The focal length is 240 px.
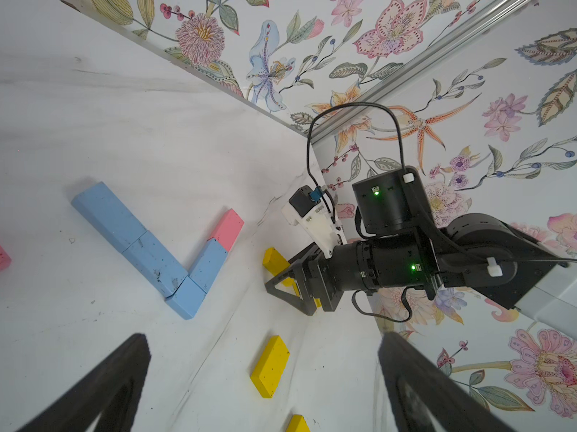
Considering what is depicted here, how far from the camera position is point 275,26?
0.459 metres

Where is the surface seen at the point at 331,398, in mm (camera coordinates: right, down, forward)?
(65, 268, 394)

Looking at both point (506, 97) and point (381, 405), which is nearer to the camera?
point (381, 405)

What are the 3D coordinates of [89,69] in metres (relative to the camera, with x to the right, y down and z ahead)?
(-0.231, -0.159, 0.257)

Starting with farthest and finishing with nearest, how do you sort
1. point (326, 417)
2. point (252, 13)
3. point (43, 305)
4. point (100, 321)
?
point (252, 13), point (326, 417), point (100, 321), point (43, 305)

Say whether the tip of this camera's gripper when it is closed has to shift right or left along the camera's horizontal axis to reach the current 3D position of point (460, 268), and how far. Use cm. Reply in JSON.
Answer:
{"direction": "right", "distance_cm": 16.4}

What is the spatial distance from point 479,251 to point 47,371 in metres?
0.356

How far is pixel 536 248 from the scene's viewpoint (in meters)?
0.221

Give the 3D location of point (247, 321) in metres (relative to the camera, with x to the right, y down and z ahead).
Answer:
(-0.055, 0.128, 0.313)

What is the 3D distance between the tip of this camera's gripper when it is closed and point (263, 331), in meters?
0.255

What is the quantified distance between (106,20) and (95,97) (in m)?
0.156

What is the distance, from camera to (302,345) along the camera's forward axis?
0.382 meters

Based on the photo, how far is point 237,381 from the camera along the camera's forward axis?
27.2 centimetres

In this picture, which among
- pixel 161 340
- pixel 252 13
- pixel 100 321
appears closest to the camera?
pixel 100 321

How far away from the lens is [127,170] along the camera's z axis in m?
0.253

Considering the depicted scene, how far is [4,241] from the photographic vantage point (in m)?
0.158

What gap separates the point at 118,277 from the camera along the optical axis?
21.1cm

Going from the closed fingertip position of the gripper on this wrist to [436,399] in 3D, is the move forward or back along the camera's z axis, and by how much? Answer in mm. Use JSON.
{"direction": "back", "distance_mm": 24}

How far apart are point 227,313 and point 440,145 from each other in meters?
0.649

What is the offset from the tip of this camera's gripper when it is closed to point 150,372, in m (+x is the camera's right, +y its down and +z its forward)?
(-0.113, 0.081, 0.110)

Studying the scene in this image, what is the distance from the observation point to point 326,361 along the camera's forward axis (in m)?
0.418

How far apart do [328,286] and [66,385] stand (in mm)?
252

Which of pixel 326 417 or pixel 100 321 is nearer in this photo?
pixel 100 321

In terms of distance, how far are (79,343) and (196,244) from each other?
13.9 cm

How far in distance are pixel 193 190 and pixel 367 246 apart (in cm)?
23.1

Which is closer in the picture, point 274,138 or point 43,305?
point 43,305

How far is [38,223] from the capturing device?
17.7 cm
